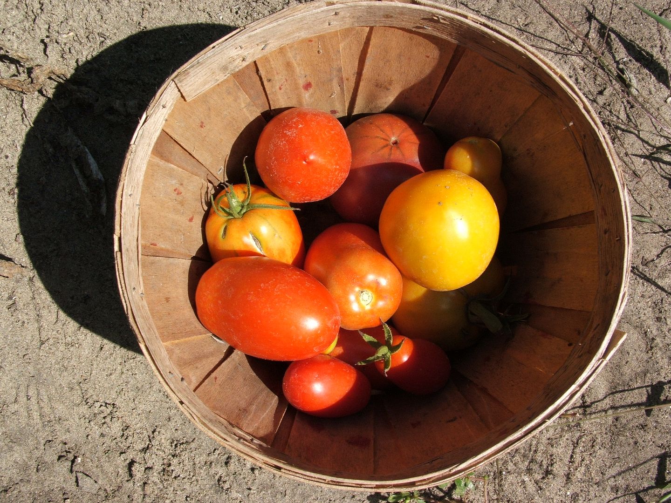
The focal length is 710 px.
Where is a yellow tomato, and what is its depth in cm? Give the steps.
Location: (439, 228)
Edges: (415, 175), (466, 283)
Span in the image = √((466 − 415)² + (283 − 175)²) = 119 px
Physical span ≈ 7.9 cm
Depth = focal length × physical span ÷ span in the image = 710 × 7.9 ÷ 119 = 47.1 cm
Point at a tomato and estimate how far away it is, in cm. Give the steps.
Location: (266, 309)
Edges: (196, 287), (338, 330)
Span in the image = √((338 − 196)² + (330 − 287)²) = 148 px
Physical span ≈ 9.5 cm
Depth = focal length × physical span ÷ span in the image = 710 × 9.5 ÷ 148 = 45.6 cm
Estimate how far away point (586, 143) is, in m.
0.474
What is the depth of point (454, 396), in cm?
51.5
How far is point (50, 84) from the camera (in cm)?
58.2
